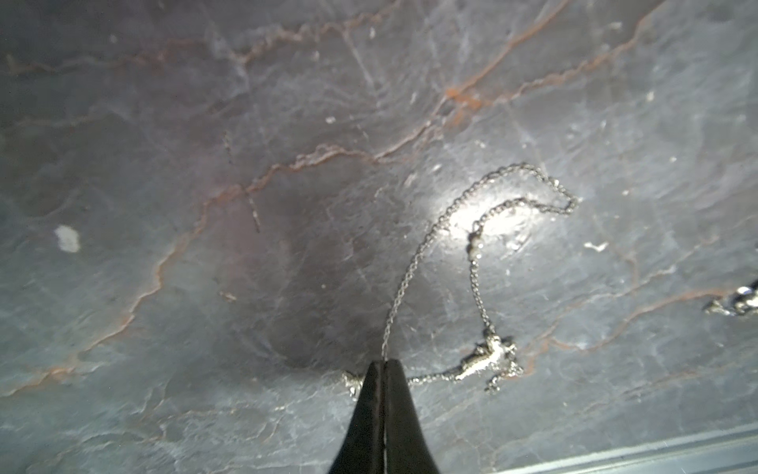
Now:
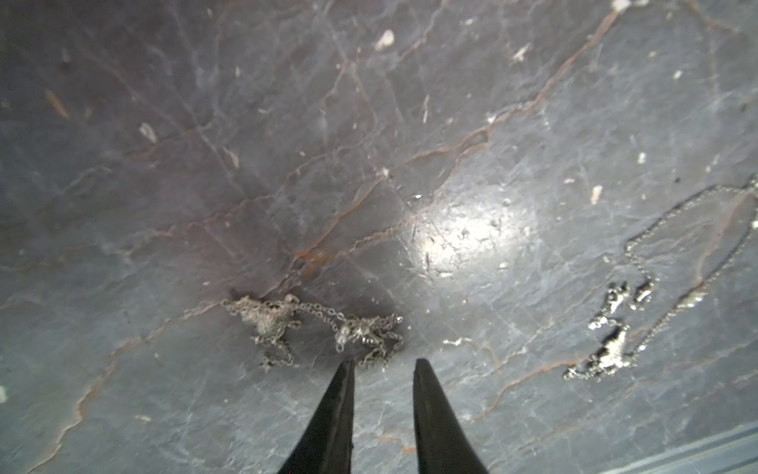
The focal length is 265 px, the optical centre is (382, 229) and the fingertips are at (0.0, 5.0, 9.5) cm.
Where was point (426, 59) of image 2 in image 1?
out of view
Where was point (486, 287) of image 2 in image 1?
[657, 176]
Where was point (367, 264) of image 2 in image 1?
[528, 121]
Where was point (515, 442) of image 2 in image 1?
[623, 383]
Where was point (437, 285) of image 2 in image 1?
[601, 165]
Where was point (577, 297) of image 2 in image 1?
[757, 207]
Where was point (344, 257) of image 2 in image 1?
[503, 106]
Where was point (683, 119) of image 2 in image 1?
out of view
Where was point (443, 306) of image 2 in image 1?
[599, 195]
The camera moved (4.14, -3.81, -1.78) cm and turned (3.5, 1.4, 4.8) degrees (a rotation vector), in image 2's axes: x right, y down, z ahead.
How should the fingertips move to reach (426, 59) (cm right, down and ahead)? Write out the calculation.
Same point in image 1: out of view, so can't triangulate
Estimated depth ~ 7.7 cm
Right of the camera ~ 1.3 cm
Down from the camera ~ -4.6 cm
From the fingertips = (right, down, depth) - fingertips = (1.3, -4.6, 7.7) - (0.0, 5.0, 9.5) = (1.3, -9.6, -1.8) cm
Between the fingers? no
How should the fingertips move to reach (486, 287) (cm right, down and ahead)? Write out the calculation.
Same point in image 1: (657, 176)
Lens distortion: small
With the camera's turn undone = (657, 176) rotated by (-3.5, -1.4, -4.8) degrees = (636, 172)
Disparity in x = 636 - 486 = 150 px
Pixels from centre = 636 - 382 = 254 px
Depth = (focal length * move right - pixels from centre * move ahead) / disparity = (265 * 4.14 - 254 * (-1.78)) / 150 = (1097.1 - (-452.12)) / 150 = 1549.22 / 150 = 10.3 cm
Right of the camera ~ 4.1 cm
Down from the camera ~ 2.1 cm
From the fingertips = (right, down, depth) - fingertips = (4.1, 2.1, 10.3) - (0.0, 5.0, 9.5) = (4.1, -2.9, 0.8) cm
Between the fingers? no
